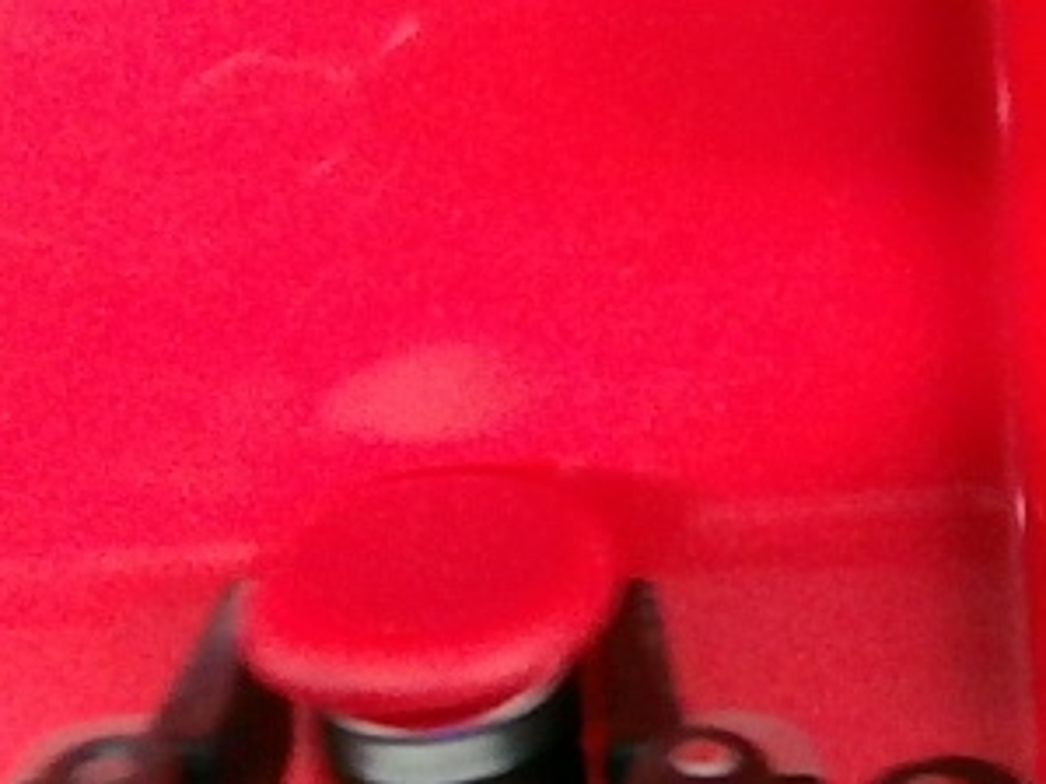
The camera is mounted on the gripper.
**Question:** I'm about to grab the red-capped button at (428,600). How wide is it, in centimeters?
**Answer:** approximately 3.5 centimeters

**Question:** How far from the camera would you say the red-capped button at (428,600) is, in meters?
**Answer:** approximately 0.128 meters

